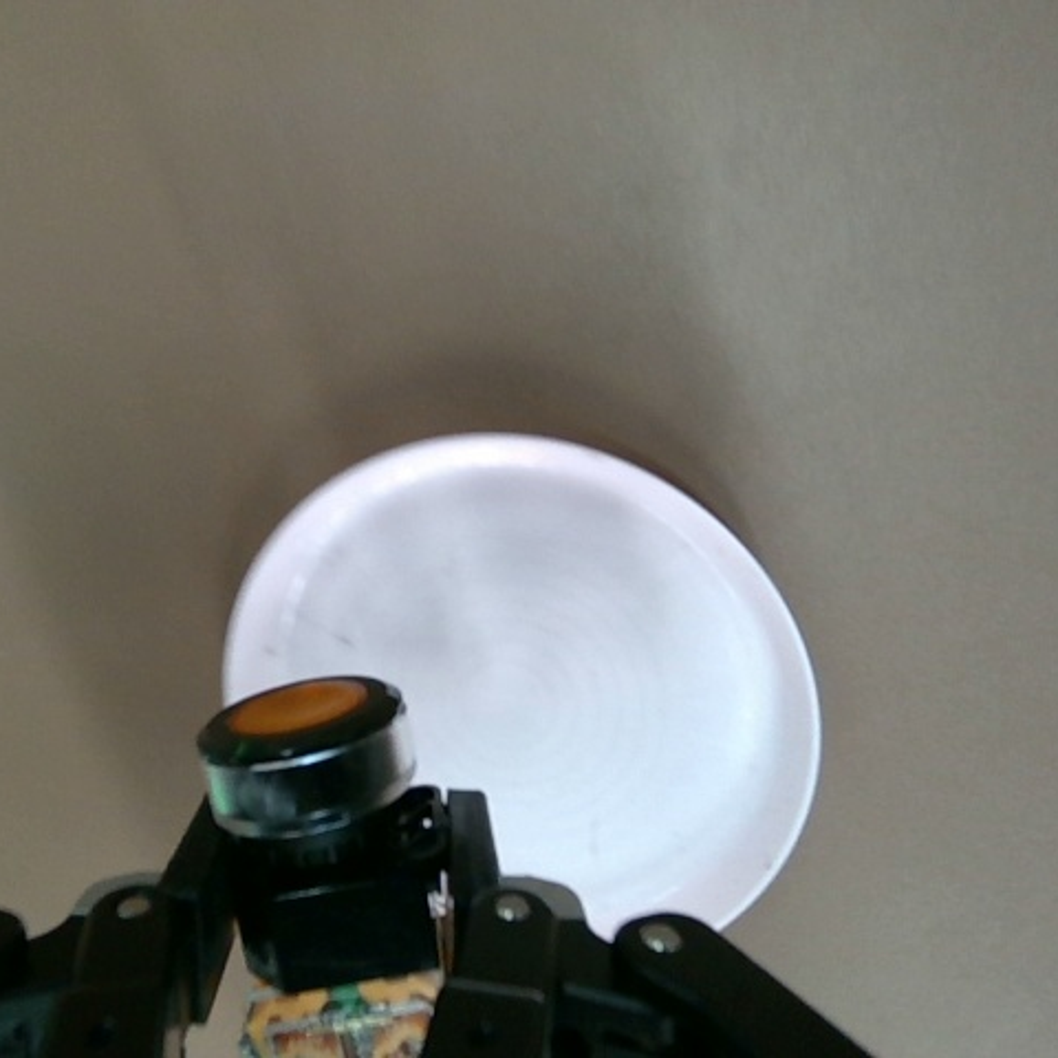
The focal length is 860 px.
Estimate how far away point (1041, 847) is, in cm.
24.9
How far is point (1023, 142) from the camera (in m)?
0.209
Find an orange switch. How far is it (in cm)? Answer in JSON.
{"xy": [309, 810], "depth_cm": 12.8}
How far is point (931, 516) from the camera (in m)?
0.235
